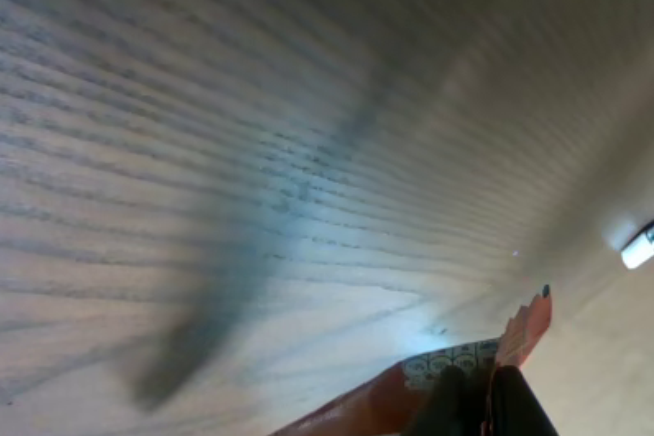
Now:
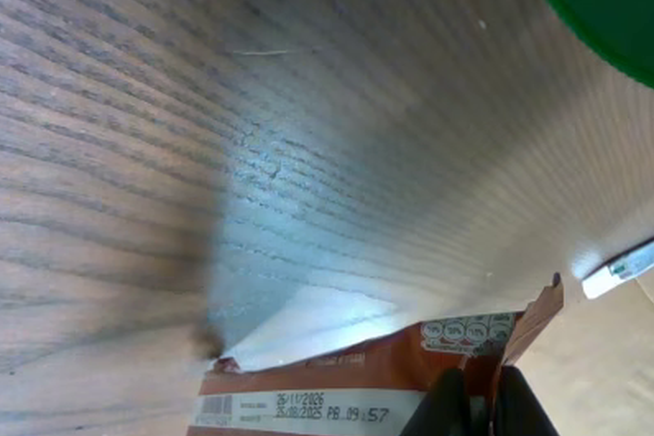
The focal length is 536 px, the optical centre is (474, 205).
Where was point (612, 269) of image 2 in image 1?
[649, 235]
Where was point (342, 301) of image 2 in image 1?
[358, 297]
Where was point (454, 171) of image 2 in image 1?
[447, 142]
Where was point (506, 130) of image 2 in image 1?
[497, 89]
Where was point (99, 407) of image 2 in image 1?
[123, 429]
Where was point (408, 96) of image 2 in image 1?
[369, 56]
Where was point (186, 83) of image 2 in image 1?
[94, 61]
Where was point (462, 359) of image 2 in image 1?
moved
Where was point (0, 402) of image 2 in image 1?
[10, 434]
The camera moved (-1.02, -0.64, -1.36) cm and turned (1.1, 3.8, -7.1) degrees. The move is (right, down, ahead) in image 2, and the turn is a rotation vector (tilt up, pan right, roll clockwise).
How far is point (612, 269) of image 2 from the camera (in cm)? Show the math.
Same point in image 1: (649, 235)
Lens distortion: small
Without the rotation = (649, 235) rotated by (-1.1, -3.8, 7.1) degrees = (605, 264)
Shift in x = 605 − 612 = -7 px, too small to triangulate
Depth by eye ≈ 58.8 cm
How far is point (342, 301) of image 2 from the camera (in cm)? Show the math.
Same point in image 1: (358, 297)
Lens distortion: small
Without the rotation = (358, 297) rotated by (-1.1, -3.8, 7.1) degrees = (308, 292)
Shift in x = 308 − 342 = -34 px
Pixels from centre = 308 − 474 = -166 px
Depth = (focal length × move right − pixels from centre × move ahead) ÷ shift = (536 × (-1.02) − (-166) × (-1.36)) ÷ (-34) = (-546.72 − 225.76) ÷ (-34) = -772.48 ÷ (-34) = 22.7 cm
